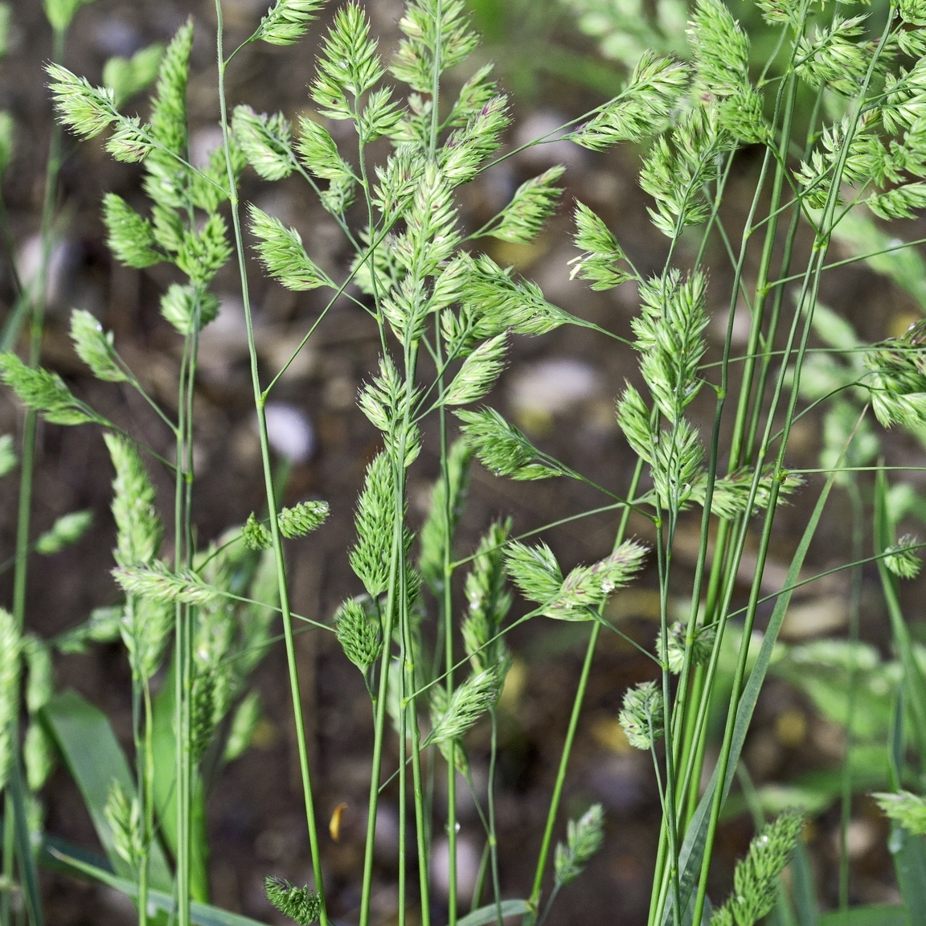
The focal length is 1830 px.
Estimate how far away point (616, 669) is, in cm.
65.2
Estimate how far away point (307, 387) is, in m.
0.691
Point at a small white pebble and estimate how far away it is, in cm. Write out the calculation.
Pixel: (552, 386)
Opposite edges: (510, 394), (598, 377)
Size in the image = sqrt((598 - 510)^2 + (394 - 377)^2) = 90 px
Physical size: about 3.4 cm
Depth = focal length * physical size / size in the image = 1830 * 3.4 / 90 = 69.1 cm
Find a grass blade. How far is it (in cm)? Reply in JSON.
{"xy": [95, 789], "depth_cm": 43.9}
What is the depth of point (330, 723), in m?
0.636
